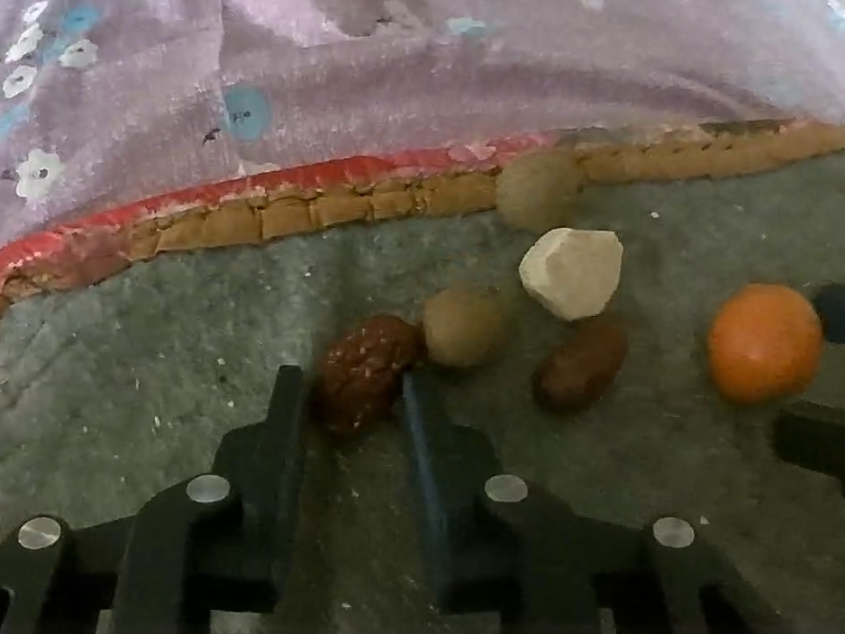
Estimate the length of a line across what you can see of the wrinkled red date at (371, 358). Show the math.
True size ≈ 3.2 cm
Endpoints: (325, 428), (399, 317)
Apparent size = √((399 - 325)² + (428 - 317)²) = 133 px
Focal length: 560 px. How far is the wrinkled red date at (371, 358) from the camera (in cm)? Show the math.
Depth = focal length × true size / apparent size = 560 × 3.2 / 133 = 13.5 cm
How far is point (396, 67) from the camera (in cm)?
18.3
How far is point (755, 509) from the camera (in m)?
0.111
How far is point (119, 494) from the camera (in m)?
0.120
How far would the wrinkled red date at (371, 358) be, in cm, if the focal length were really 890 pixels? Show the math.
Depth = focal length × true size / apparent size = 890 × 3.2 / 133 = 21.4 cm
